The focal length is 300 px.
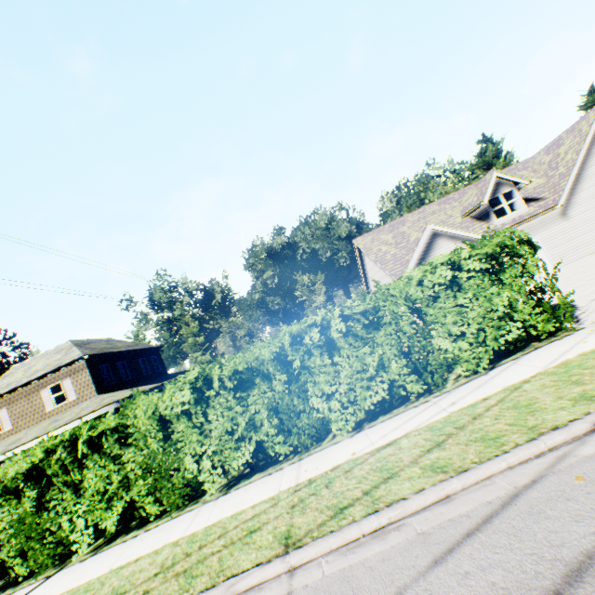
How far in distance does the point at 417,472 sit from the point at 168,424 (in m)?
6.27

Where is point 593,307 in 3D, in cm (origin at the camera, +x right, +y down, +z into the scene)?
(876, 29, 880)

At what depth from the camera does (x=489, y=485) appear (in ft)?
13.3

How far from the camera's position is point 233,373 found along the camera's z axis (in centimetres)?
818

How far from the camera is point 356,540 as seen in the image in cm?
418

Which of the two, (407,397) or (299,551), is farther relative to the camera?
(407,397)

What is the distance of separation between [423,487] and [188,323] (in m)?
70.5

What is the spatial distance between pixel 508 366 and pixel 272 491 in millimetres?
6231

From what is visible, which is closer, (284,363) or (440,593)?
(440,593)

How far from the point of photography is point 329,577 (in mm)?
3779

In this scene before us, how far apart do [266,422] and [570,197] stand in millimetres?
22081

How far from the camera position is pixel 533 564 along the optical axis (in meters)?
2.86

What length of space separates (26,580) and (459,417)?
1213cm

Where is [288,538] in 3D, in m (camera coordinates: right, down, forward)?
(-0.14, 3.80, 4.69)

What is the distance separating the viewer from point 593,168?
18.0 m

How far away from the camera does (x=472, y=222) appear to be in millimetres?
19375

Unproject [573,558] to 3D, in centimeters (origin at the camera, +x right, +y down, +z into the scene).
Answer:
(256, 242, 276)

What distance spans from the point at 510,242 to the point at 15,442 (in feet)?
91.1

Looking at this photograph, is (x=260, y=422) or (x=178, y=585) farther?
(x=260, y=422)

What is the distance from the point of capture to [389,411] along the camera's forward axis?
8.16 metres

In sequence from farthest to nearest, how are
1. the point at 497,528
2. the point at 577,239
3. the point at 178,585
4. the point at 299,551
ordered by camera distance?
the point at 577,239
the point at 178,585
the point at 299,551
the point at 497,528

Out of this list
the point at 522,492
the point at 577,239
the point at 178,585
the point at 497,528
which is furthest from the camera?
the point at 577,239

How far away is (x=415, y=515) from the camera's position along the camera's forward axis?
13.6ft
